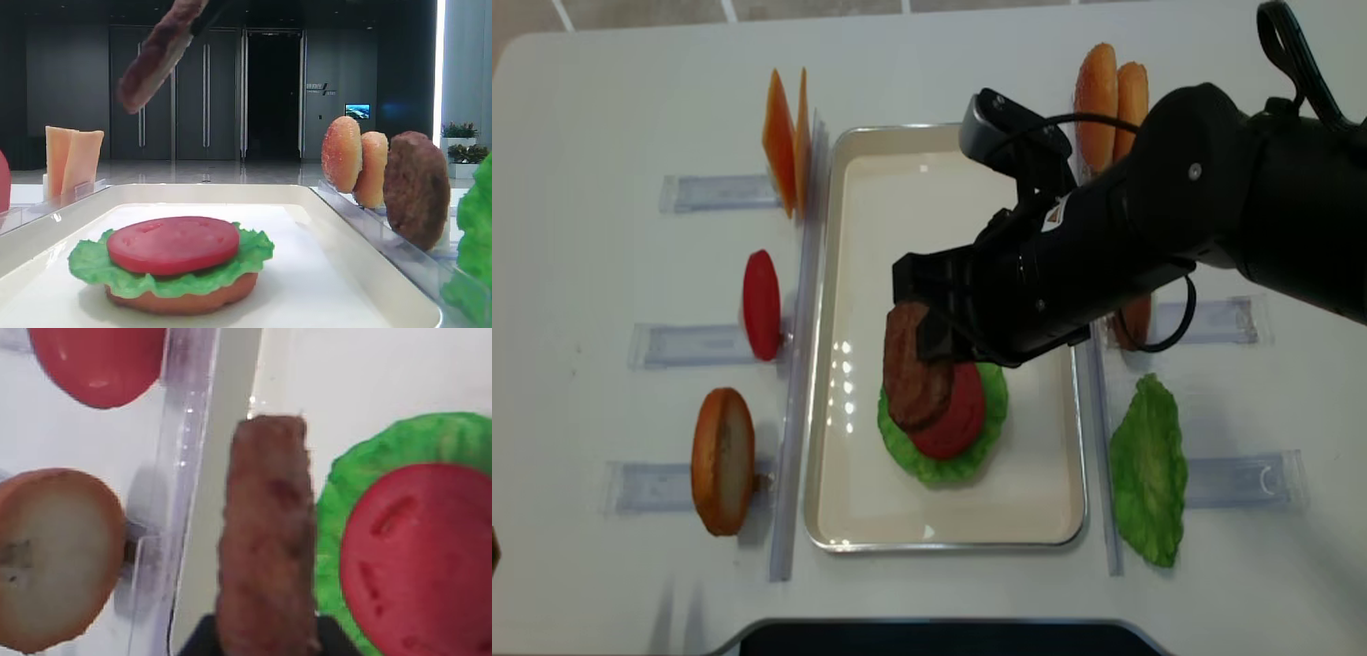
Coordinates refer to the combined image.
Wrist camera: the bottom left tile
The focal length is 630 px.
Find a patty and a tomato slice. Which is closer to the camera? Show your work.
Patty: pixel (265, 523), depth ≈ 10.2 cm
Tomato slice: pixel (446, 571), depth ≈ 23.8 cm
Compare the depths: 10.2 < 23.8
Answer: patty
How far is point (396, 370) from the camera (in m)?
0.274
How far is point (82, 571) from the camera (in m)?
0.330
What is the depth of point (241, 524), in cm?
10.3
